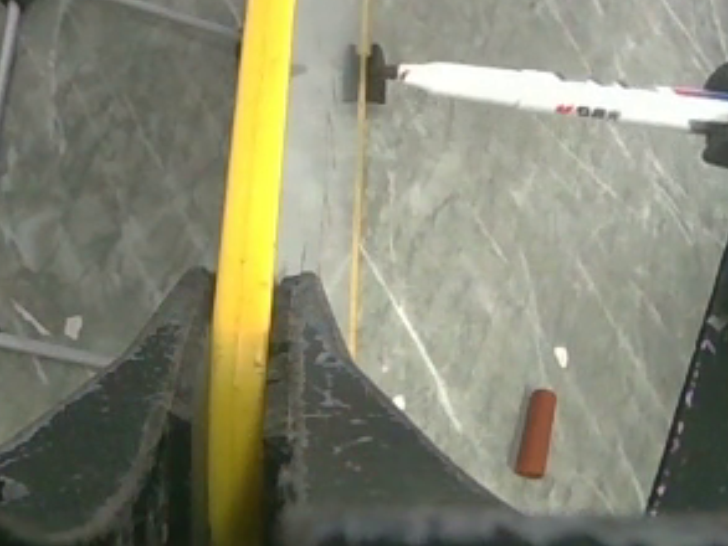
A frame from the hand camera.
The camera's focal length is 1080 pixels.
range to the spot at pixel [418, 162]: 0.506m
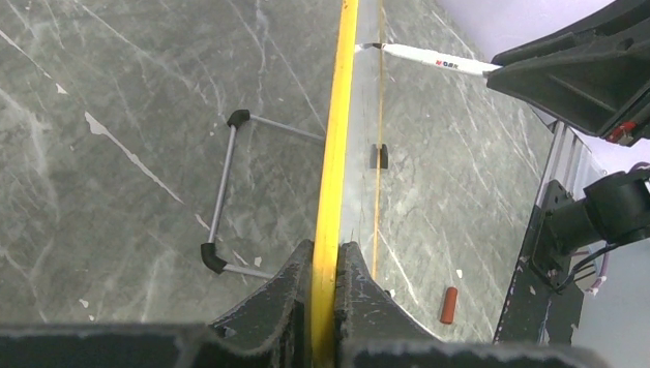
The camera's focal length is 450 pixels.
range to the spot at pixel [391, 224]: 0.472m
